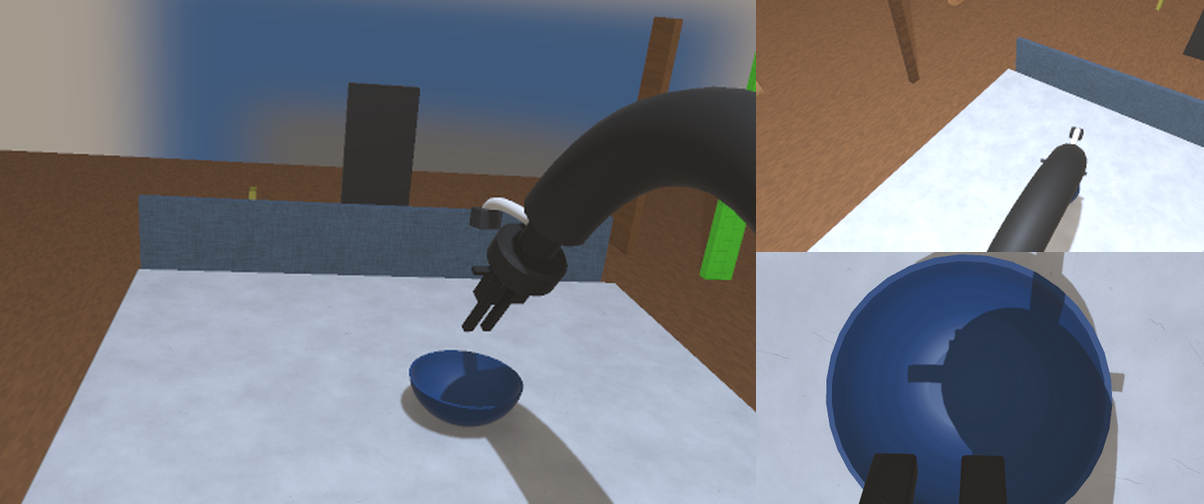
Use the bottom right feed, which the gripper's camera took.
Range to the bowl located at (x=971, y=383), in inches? 8.7 in
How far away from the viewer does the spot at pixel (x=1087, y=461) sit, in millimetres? 179 mm
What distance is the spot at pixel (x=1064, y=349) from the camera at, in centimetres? 19.6 cm
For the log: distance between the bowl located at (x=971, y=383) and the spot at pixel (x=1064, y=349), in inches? 2.3 in
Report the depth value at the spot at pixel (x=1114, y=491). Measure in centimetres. 22.6 cm
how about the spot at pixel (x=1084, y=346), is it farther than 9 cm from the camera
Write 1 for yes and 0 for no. 1
